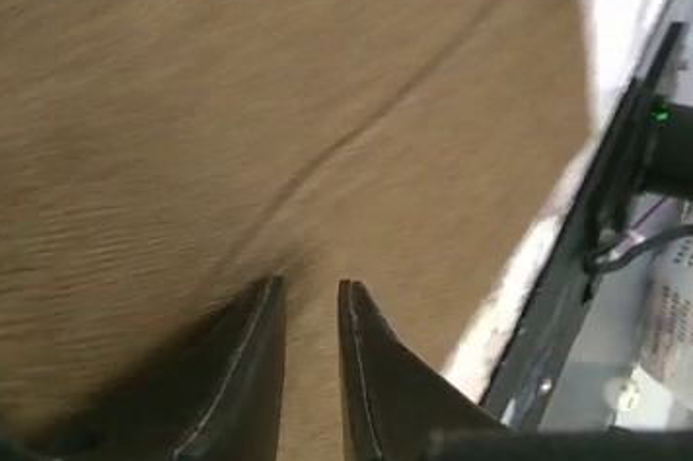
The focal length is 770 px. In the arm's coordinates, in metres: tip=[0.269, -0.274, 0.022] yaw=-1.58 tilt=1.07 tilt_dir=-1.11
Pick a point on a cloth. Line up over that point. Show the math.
Cloth: pixel (306, 72)
Where the gripper would land: (285, 288)
Offset right in the picture ~ 0.013 m
Offset up in the picture ~ 0.040 m
Picture right, in the arm's axes = (cos(yaw), sin(yaw)) = (cos(-1.58), sin(-1.58)) = (-0.009, -1.000)
Picture up, in the arm's axes = (-sin(yaw), cos(yaw)) = (1.000, -0.009)
Move = offset right * picture right + offset up * picture up = 0.013 * (-0.009, -1.000) + 0.040 * (1.000, -0.009) = (0.040, -0.013) m
New position = tip + move = (0.269, -0.274) + (0.040, -0.013) = (0.309, -0.287) m
Length of the move = sqrt(0.040**2 + (-0.013)**2) = 0.042 m
Lined up to begin with (within 0.02 m)? 0.042 >= 0.02, so no
